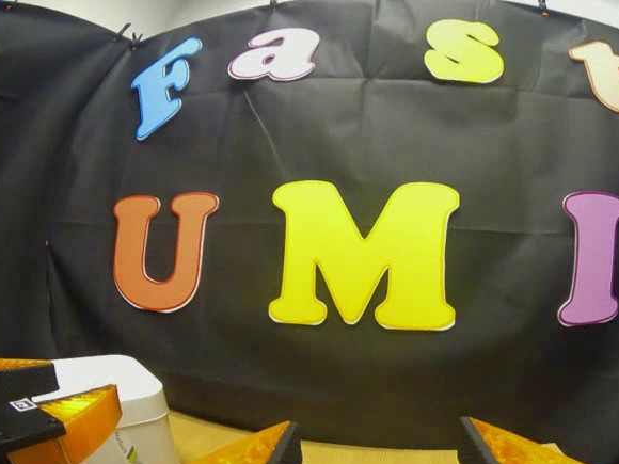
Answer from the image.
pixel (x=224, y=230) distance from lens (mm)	747
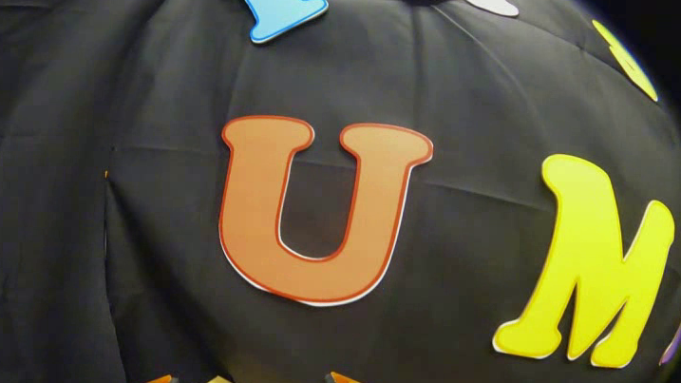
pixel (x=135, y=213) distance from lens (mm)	471
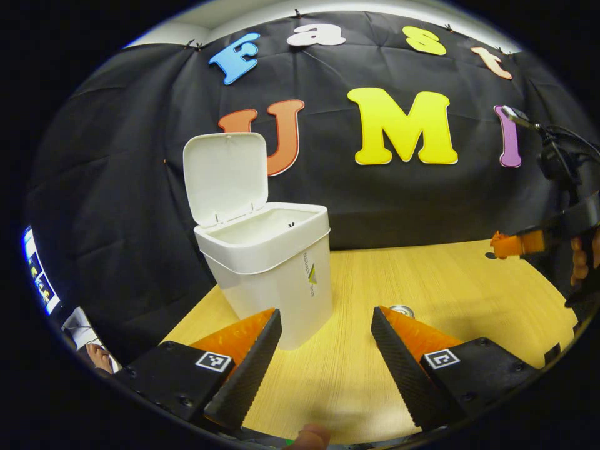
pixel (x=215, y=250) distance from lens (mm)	267
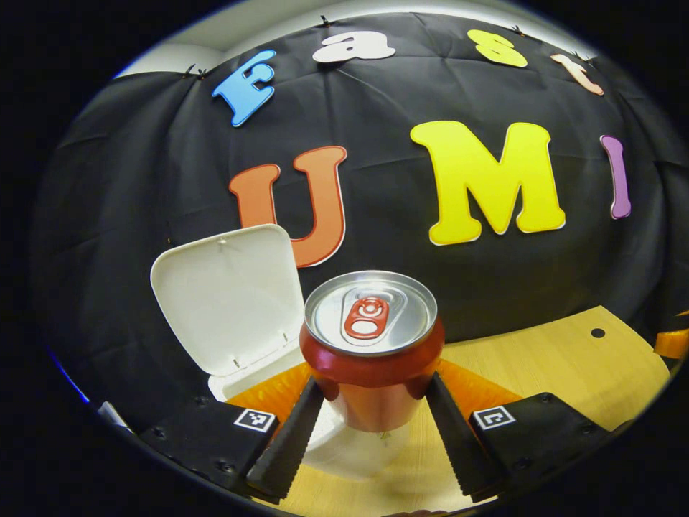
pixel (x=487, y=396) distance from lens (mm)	71
